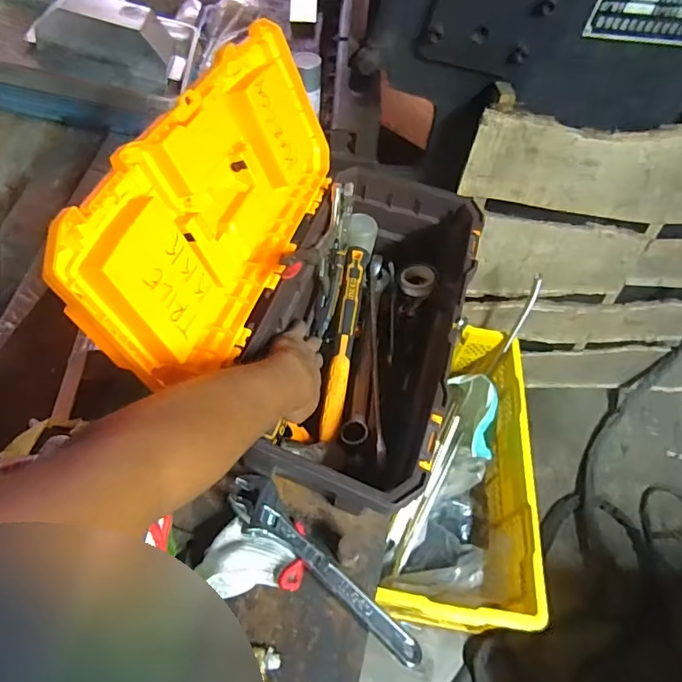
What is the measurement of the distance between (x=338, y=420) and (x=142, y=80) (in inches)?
44.84

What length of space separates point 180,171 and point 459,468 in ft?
3.262

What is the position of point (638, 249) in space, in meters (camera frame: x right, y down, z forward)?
(0.671, -0.215, 1.175)

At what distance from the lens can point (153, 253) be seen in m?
0.406

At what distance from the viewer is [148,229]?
40.3 cm

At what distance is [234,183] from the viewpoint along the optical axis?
551 mm

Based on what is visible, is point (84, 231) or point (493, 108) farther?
point (493, 108)

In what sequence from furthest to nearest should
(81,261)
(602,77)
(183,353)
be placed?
(602,77) → (183,353) → (81,261)

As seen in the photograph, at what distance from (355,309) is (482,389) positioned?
0.663 m

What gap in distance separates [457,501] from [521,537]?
163 mm

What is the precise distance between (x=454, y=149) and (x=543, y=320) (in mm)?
557

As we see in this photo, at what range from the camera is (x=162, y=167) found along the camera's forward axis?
43.5 centimetres

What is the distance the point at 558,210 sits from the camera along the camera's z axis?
3.585 ft

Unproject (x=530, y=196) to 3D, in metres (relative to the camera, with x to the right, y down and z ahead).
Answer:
(0.398, -0.314, 1.065)

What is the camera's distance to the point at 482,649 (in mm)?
1194

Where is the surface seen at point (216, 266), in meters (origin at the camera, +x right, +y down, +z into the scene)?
(-0.134, -0.080, 0.504)

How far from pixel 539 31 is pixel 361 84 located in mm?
432

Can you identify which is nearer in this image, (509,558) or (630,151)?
(630,151)

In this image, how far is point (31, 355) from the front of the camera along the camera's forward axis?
0.657 meters

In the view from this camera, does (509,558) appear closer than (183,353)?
No

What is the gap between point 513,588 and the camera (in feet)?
3.560

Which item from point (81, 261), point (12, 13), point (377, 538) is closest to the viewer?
point (81, 261)

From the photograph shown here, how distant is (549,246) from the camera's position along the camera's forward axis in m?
1.157
